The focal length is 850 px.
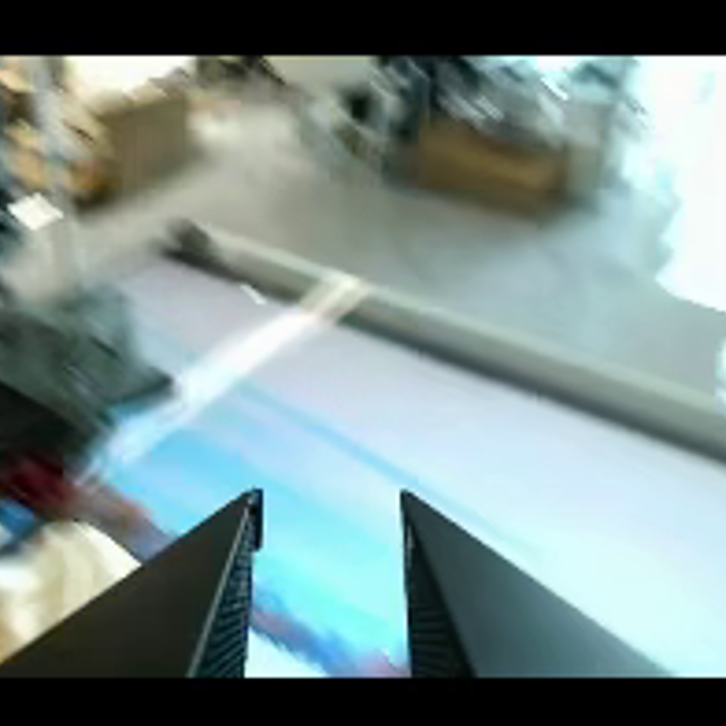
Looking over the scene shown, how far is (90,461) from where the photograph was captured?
101.6cm

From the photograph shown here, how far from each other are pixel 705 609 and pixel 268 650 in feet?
1.446

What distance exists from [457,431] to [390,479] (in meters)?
0.132

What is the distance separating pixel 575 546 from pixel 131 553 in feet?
1.599

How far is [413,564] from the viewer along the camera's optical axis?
0.473ft

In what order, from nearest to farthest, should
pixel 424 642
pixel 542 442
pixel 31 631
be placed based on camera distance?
pixel 424 642 < pixel 31 631 < pixel 542 442

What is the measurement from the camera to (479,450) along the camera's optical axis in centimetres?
106.8

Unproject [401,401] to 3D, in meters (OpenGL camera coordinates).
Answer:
(0.052, -0.053, -1.147)

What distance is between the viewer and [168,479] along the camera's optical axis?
3.291ft

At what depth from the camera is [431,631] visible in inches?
5.24

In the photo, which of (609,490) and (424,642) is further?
(609,490)

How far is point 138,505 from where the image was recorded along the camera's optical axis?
966 mm

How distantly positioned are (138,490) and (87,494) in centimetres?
6.0

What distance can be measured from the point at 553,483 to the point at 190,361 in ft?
1.744

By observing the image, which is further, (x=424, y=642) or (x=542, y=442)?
(x=542, y=442)

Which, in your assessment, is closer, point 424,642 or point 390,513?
point 424,642

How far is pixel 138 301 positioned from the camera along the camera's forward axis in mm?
1349

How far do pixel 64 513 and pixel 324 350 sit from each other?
46.6 centimetres

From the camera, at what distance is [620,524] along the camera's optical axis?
3.187ft

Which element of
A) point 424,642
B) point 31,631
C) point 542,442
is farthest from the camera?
point 542,442

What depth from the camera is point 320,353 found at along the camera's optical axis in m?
1.238

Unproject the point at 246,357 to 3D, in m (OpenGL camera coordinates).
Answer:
(-0.169, 0.008, -1.225)

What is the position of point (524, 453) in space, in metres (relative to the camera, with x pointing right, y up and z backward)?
(0.200, -0.113, -1.066)
